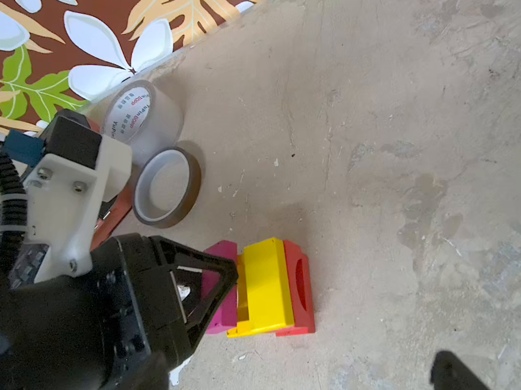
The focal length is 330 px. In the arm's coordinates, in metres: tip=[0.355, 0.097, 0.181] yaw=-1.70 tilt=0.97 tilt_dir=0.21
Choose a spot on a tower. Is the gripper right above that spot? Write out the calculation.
Tower: at (265, 290)
Going straight down, the gripper lands at: (398, 355)
Gap right in the image ≈ -0.076 m
Gap up in the image ≈ 0.041 m
Image right, in the arm's axes = (cos(yaw), sin(yaw)) = (cos(-1.70), sin(-1.70)) = (-0.129, -0.992)
Image up, in the arm's axes = (-sin(yaw), cos(yaw)) = (0.992, -0.129)
Move = gap right × image right + gap up × image up = -0.076 × (-0.129, -0.992) + 0.041 × (0.992, -0.129) = (0.050, 0.070) m
Target = tip + move = (0.355, 0.097) + (0.050, 0.070) = (0.405, 0.167) m
Distance to move = √(0.050² + 0.070²) = 0.086 m
Lined up (within 0.02 m)? 0.086 ≥ 0.02, so no
